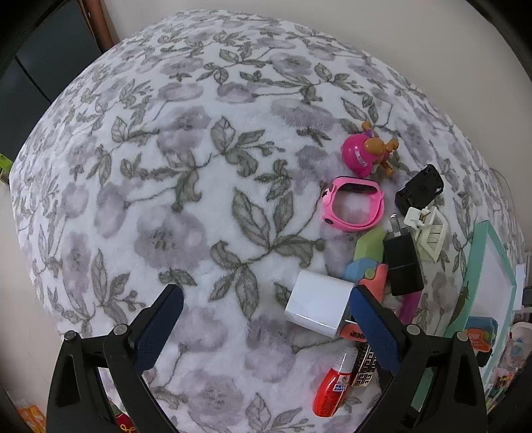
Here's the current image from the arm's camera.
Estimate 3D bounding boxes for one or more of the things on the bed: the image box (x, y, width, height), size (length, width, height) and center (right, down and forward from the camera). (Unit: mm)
- black plastic part: [383, 232, 41, 64], [52, 24, 43], [111, 42, 149] mm
- pink toy figure: [341, 121, 58, 57], [69, 52, 43], [104, -63, 178] mm
- pink wristband: [322, 176, 62, 56], [64, 46, 16], [81, -11, 176] mm

